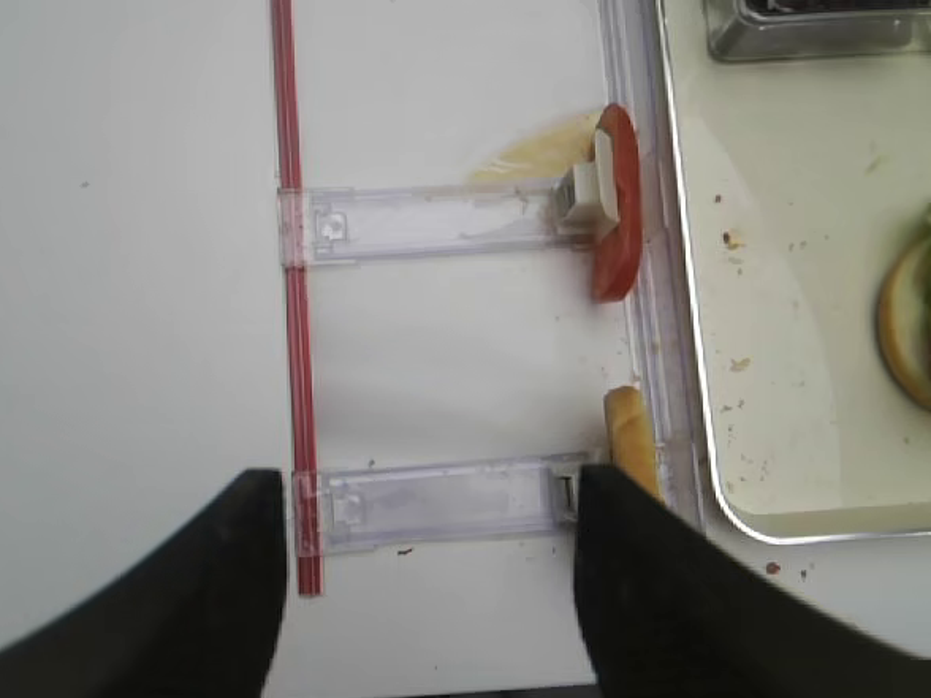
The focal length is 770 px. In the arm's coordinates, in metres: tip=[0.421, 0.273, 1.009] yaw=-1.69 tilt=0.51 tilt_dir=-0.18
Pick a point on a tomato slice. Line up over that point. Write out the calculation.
Tomato slice: pixel (619, 252)
Going straight down, the gripper lands at: (405, 471)
Gap right in the image ≈ 0.092 m
Gap up in the image ≈ 0.094 m
Image right, in the arm's axes = (cos(yaw), sin(yaw)) = (cos(-1.69), sin(-1.69)) = (-0.119, -0.993)
Image up, in the arm's axes = (-sin(yaw), cos(yaw)) = (0.993, -0.119)
Move = gap right · image right + gap up · image up = 0.092 · (-0.119, -0.993) + 0.094 · (0.993, -0.119) = (0.082, -0.103) m
Goal = tip + move = (0.421, 0.273) + (0.082, -0.103) = (0.503, 0.170) m
Length of the move = √(0.082² + (-0.103)²) = 0.132 m
Already lined up (within 0.02 m)? 0.132 ≥ 0.02, so no
